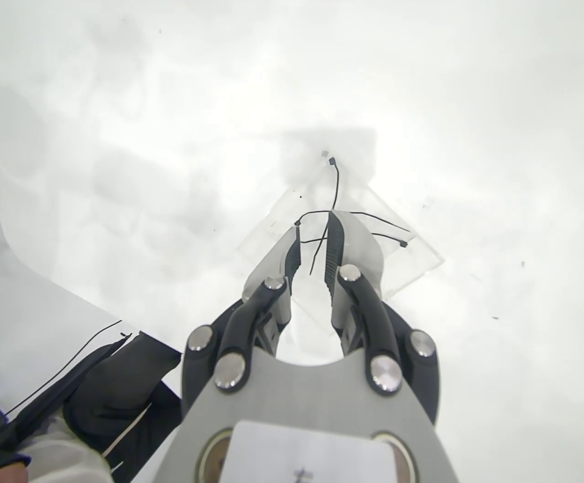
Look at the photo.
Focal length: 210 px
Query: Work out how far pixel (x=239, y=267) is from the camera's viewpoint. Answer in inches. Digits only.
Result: 8.0
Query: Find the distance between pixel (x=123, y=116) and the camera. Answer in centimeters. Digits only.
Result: 18.3
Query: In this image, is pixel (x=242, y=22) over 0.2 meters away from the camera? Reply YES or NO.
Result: NO.
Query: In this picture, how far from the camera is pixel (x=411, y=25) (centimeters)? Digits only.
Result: 10.3
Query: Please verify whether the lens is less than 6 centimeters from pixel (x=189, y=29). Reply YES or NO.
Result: NO.
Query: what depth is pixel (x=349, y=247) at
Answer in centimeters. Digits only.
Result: 9.6
